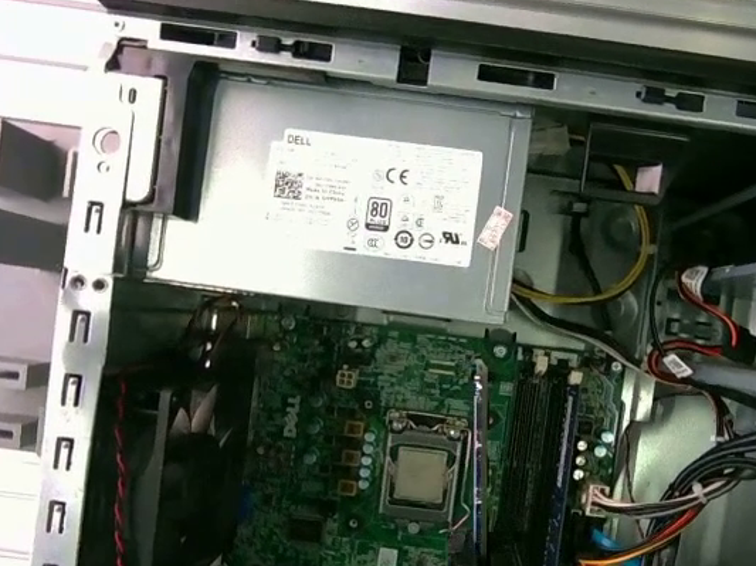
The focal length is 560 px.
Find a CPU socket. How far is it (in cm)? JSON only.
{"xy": [421, 477], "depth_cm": 34.4}
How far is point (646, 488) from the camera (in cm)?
36.6
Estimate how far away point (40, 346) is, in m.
0.354
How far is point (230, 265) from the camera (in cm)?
20.6
